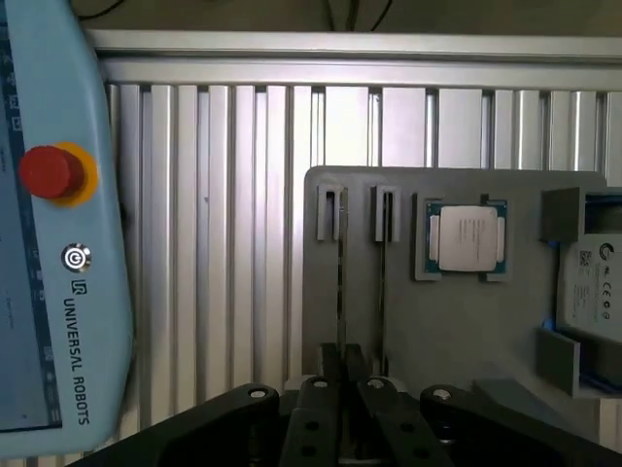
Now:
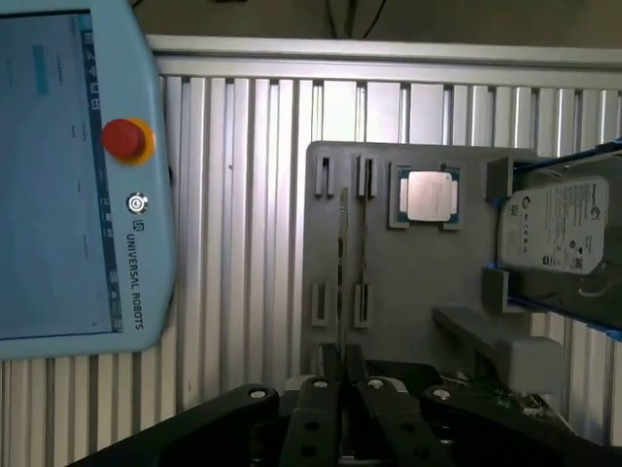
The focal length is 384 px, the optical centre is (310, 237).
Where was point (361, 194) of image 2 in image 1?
[378, 238]
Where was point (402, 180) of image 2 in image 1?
[432, 218]
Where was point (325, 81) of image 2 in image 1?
[327, 86]
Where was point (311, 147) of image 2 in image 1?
[311, 175]
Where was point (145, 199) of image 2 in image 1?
[87, 252]
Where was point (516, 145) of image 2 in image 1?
[577, 166]
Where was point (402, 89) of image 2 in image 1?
[428, 95]
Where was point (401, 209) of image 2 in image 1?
[431, 256]
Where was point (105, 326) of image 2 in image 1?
[39, 419]
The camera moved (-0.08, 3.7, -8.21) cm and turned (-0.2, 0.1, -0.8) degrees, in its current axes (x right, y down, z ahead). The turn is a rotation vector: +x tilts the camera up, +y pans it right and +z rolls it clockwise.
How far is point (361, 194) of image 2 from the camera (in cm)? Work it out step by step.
In image 1: (378, 238)
Lens distortion: small
With the camera's turn undone = (378, 238) rotated by (0.2, -0.1, 0.8) degrees = (377, 238)
Shift in y = 238 - 194 = 44 px
Pixels from centre = 238 - 237 = 1 px
Depth = (focal length · move down - pixels from centre · move ahead) / shift = (384 · 3.7 - 1 · (-8.21)) / 44 = (1420.8 - (-8.21)) / 44 = 1429.01 / 44 = 32.5 cm
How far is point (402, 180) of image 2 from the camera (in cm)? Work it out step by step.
In image 1: (432, 218)
Lens distortion: small
With the camera's turn undone = (432, 218) rotated by (0.2, -0.1, 0.8) degrees = (432, 218)
Shift in y = 218 - 180 = 38 px
Pixels from centre = 218 - 237 = -19 px
Depth = (focal length · move down - pixels from centre · move ahead) / shift = (384 · 3.7 - (-19) · (-8.21)) / 38 = (1420.8 - 155.99) / 38 = 1264.81 / 38 = 33.3 cm
